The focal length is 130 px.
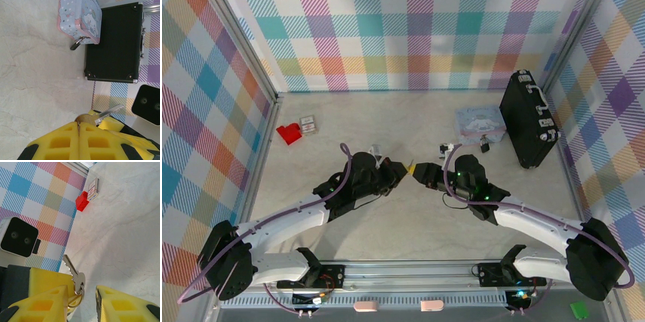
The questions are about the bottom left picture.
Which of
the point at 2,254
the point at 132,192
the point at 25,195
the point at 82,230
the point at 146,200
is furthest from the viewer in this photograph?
the point at 25,195

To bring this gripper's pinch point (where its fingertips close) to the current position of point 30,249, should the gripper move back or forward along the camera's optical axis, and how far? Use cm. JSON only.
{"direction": "forward", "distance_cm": 7.6}

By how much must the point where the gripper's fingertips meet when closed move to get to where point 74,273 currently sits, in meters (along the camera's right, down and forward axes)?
(-0.006, -0.010, 0.011)

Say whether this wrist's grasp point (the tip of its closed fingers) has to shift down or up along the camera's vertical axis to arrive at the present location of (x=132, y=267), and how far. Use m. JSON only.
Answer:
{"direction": "down", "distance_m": 0.023}

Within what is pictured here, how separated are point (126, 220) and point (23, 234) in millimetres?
283

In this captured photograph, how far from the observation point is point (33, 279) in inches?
3.87

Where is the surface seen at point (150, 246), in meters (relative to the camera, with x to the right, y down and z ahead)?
(0.148, 0.010, 0.273)

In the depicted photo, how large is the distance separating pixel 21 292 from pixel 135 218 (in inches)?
12.30

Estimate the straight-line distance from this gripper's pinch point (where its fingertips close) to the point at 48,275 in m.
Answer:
0.029

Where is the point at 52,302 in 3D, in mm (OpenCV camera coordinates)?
(-15, 33, 70)

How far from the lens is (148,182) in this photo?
330 mm

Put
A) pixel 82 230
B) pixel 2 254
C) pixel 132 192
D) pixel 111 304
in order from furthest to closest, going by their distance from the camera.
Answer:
pixel 82 230
pixel 132 192
pixel 2 254
pixel 111 304

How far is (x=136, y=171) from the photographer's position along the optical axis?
1.242ft

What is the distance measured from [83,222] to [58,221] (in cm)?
20.0

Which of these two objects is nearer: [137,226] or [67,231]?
[137,226]

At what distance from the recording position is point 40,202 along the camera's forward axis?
0.678 meters

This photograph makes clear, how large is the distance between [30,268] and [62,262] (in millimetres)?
551

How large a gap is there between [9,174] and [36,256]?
0.409 metres

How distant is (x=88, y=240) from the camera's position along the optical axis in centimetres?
49.8

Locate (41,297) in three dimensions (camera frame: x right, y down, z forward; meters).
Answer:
(-0.022, 0.031, 0.073)

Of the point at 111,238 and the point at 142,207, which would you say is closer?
the point at 142,207

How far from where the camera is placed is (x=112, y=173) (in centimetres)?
49.2

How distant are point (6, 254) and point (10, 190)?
0.580 m

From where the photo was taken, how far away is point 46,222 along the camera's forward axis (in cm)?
69.6

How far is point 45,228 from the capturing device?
2.277ft

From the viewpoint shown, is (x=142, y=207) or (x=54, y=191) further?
(x=54, y=191)

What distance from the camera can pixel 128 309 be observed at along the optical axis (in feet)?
0.232
